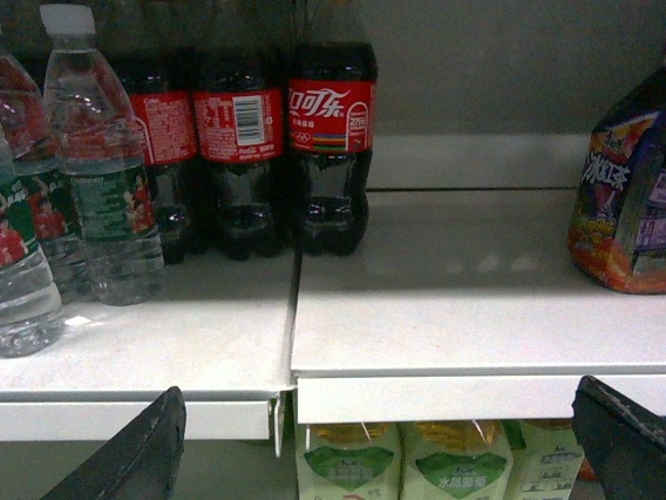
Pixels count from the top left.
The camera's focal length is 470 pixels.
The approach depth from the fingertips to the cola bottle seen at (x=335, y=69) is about 35.7 centimetres.
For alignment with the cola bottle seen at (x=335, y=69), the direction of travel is left.
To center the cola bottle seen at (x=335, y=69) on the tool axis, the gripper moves 1.2 centimetres to the left and 3.3 centimetres up.
